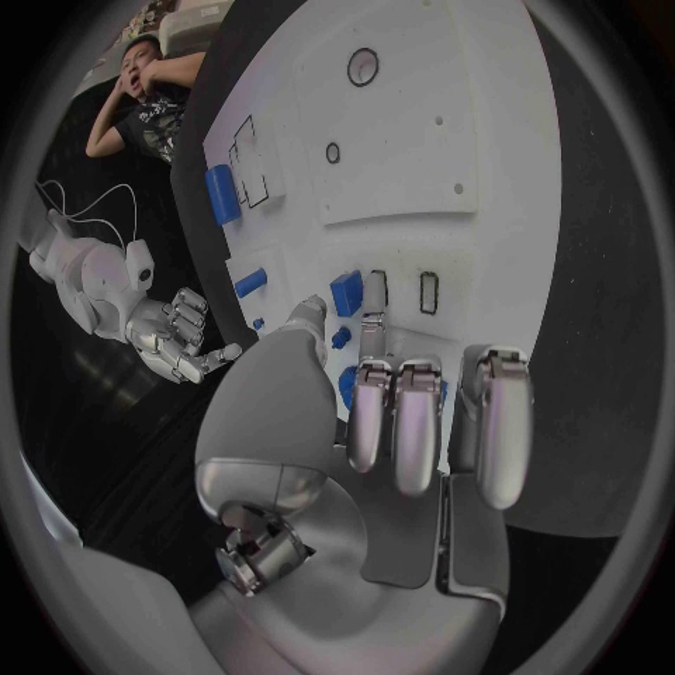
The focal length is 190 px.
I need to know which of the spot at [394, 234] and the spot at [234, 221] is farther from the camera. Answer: spot at [234, 221]
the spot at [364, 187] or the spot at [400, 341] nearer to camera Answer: spot at [364, 187]
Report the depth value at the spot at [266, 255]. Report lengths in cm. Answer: 19.7
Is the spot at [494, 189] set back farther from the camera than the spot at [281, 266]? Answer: no
